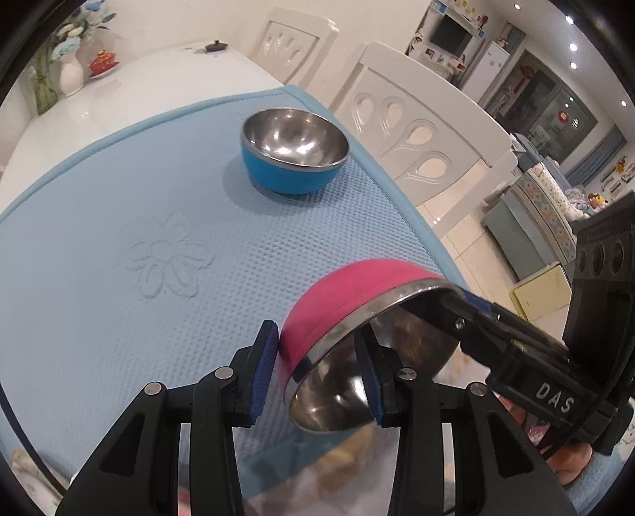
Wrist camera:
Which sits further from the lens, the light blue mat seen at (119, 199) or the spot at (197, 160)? spot at (197, 160)
